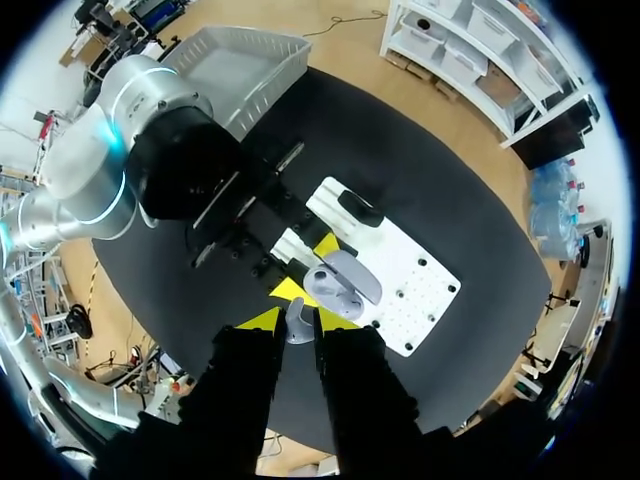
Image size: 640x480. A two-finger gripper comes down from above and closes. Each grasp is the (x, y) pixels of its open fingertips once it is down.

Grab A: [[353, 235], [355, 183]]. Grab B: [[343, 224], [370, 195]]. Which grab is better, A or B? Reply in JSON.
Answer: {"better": "B", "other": "blocked"}

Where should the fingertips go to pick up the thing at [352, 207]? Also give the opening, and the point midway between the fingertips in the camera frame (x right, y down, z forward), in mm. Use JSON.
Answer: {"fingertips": [[348, 224], [367, 198]], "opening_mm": 48, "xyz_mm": [75, -32, 299]}

